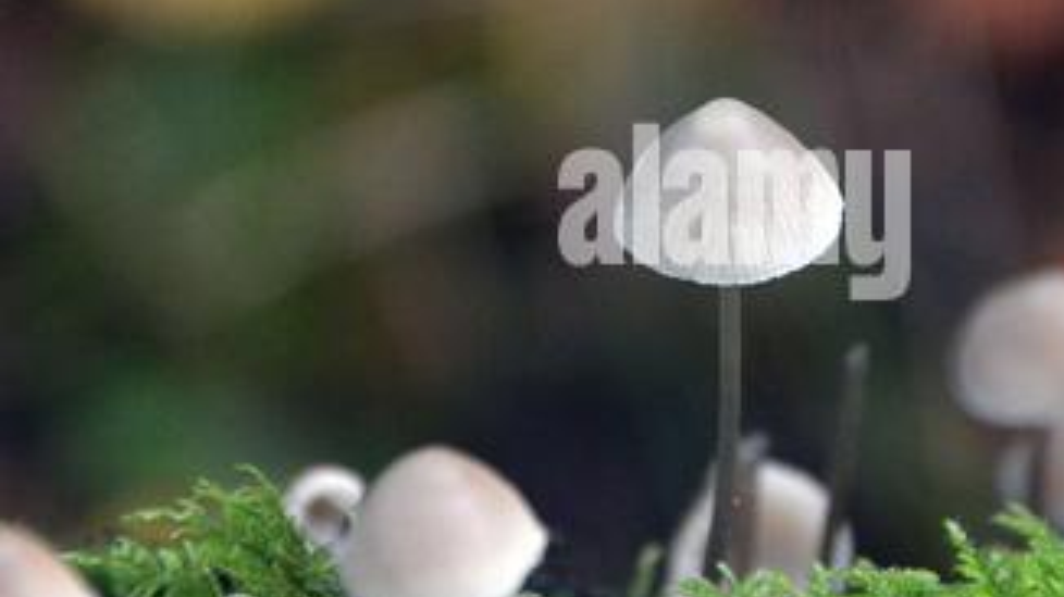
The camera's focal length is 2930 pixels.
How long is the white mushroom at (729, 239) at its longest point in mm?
40 mm.
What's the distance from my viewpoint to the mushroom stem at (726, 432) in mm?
263 mm.
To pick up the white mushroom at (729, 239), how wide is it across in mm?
19 mm.
